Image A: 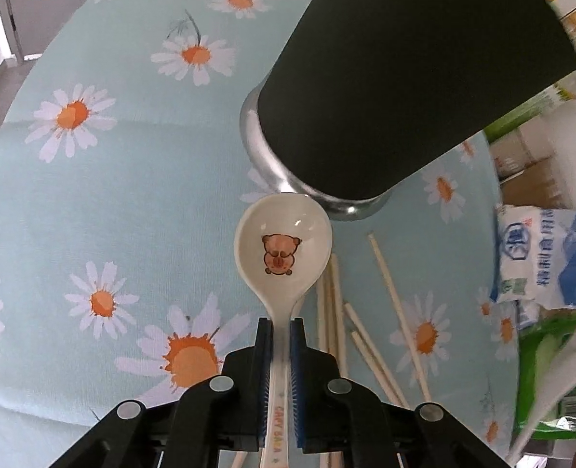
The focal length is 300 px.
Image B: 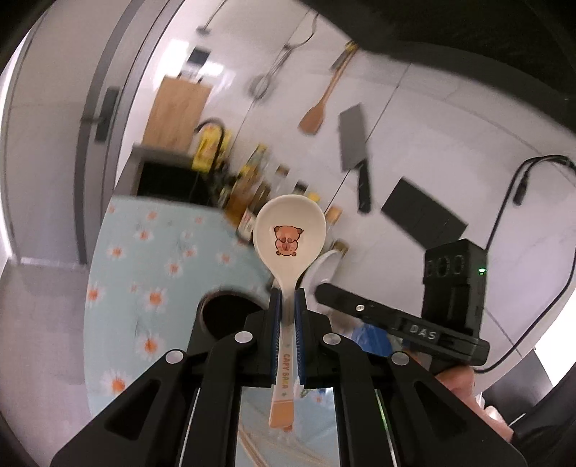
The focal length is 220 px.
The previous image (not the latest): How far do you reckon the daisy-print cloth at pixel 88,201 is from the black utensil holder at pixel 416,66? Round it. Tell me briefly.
It comes to 16 centimetres.

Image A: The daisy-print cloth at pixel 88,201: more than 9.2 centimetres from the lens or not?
yes

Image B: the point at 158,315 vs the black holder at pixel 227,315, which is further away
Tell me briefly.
The point at 158,315 sits farther back.

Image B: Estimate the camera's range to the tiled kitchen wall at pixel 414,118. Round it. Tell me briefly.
Roughly 38 centimetres.

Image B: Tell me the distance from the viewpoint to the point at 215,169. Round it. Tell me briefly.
Somewhere near 100 centimetres.

